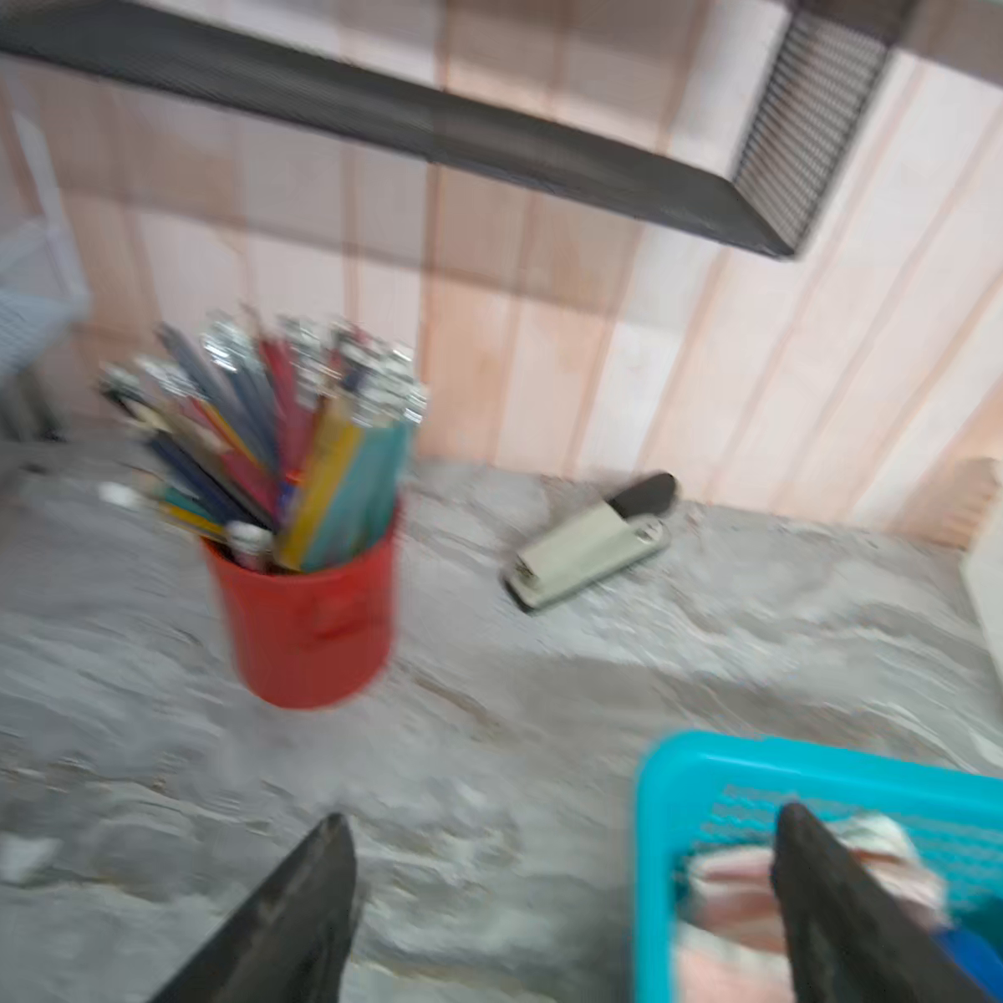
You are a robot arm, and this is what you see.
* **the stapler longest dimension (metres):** 0.142
